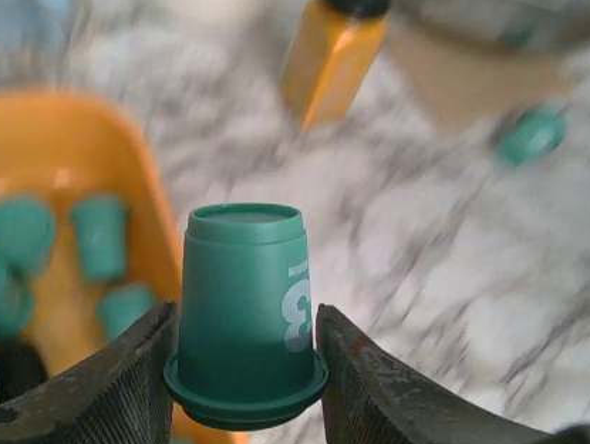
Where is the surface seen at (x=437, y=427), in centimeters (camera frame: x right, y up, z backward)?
(1.8, -2.6, -7.1)

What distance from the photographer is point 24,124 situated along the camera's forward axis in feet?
0.942

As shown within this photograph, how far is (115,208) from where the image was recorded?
11.58 inches

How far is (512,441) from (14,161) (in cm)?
31.0

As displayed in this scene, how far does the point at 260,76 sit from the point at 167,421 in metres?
0.329

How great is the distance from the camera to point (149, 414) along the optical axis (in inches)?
4.26

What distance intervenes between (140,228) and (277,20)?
0.759 feet

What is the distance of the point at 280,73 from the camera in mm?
423

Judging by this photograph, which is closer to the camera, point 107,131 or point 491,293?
point 107,131

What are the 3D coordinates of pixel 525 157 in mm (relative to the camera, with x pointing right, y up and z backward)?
(167, 47, -418)

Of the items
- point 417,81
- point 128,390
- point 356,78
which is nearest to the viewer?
point 128,390

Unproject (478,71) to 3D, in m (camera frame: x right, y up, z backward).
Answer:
(0.147, 0.121, -0.466)

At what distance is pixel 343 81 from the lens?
369 millimetres

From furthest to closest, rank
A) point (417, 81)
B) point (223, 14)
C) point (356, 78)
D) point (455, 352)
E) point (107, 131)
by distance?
point (417, 81) > point (223, 14) > point (356, 78) > point (455, 352) > point (107, 131)

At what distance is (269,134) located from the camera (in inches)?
15.44

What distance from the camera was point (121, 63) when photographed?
0.390m

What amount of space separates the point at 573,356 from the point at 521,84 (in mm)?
226

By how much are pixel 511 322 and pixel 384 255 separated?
9.2 cm

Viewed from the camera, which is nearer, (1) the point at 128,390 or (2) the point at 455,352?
(1) the point at 128,390

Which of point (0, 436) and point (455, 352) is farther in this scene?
point (455, 352)

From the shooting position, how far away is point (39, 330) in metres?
0.281

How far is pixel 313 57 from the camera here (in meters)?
0.354

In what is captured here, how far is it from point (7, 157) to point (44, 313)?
0.090m
